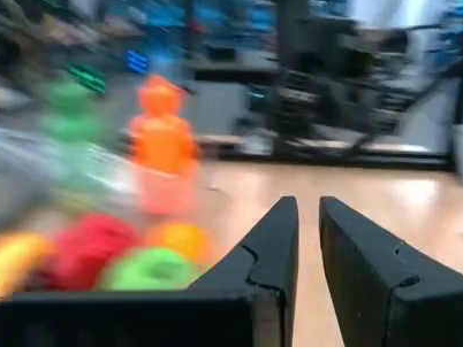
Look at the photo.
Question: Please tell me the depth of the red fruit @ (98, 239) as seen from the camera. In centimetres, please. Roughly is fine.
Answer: It's about 33 cm away.

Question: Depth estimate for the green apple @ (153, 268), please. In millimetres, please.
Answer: It's about 306 mm away.

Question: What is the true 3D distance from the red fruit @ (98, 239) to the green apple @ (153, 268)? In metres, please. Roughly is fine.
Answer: approx 0.06 m

